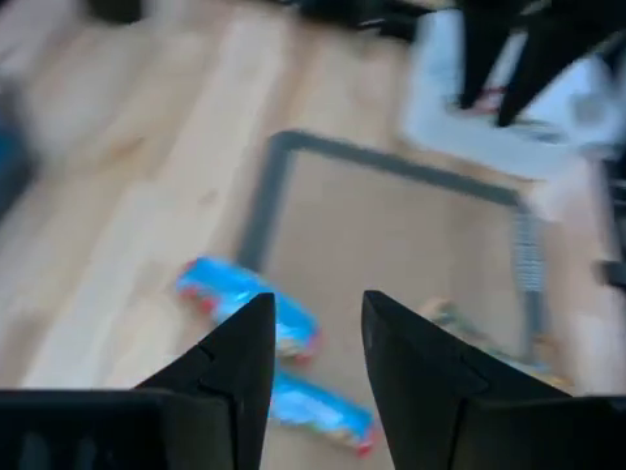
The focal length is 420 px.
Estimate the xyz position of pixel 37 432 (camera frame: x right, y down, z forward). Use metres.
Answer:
(-0.023, 0.017, 0.033)

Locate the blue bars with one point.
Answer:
(243, 294)

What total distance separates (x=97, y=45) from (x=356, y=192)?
1.104ft

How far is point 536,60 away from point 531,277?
9.87 inches

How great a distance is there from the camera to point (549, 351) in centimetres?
35.4

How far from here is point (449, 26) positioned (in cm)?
49.1

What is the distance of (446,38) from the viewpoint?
0.50m

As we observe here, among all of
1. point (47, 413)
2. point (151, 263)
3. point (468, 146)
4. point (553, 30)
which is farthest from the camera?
point (468, 146)

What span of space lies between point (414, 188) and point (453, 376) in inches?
15.92

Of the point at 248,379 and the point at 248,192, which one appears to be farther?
the point at 248,192

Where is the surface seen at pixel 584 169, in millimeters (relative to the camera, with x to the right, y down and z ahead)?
(326, -79, 530)

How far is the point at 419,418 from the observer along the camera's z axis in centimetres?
7.3

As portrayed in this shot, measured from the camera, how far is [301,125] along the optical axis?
18.27 inches

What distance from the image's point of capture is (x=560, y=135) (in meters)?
0.50

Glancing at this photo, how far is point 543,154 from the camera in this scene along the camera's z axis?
1.508ft

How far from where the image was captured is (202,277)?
1.090ft

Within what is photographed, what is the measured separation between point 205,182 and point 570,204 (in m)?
0.40

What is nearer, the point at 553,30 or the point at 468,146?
the point at 553,30
